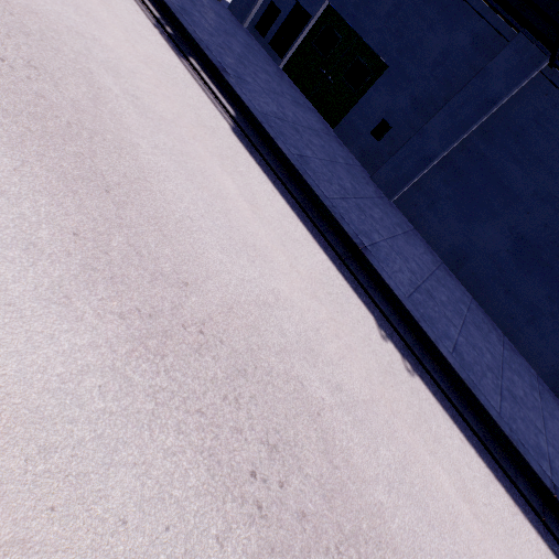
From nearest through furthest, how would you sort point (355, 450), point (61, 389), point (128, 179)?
1. point (61, 389)
2. point (355, 450)
3. point (128, 179)

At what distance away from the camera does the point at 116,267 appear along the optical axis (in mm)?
3347

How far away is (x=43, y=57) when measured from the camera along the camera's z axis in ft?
14.5

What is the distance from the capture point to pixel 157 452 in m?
2.69

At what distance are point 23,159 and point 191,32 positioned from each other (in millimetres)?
6165

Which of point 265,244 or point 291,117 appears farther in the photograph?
point 291,117

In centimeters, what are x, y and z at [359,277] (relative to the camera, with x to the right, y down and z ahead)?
(146, -6, 624)

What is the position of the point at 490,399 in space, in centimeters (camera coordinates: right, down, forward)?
(376, 212, 618)

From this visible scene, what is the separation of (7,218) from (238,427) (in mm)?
2544

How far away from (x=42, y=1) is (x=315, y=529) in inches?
296

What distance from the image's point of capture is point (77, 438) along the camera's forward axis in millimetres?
2453

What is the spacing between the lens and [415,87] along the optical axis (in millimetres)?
9177

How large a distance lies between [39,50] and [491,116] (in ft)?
30.8

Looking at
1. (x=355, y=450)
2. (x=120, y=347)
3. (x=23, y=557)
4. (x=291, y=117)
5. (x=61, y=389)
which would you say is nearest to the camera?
(x=23, y=557)

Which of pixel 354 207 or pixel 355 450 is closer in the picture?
pixel 355 450

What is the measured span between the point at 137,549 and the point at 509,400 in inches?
275

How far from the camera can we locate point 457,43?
838 cm

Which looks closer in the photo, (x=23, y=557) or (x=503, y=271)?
(x=23, y=557)

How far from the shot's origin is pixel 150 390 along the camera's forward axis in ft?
9.52

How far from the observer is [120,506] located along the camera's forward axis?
239cm

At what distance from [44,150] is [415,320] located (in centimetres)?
575

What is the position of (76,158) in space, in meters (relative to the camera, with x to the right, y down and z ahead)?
(-2.12, -1.30, 3.81)

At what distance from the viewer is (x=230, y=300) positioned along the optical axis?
401cm
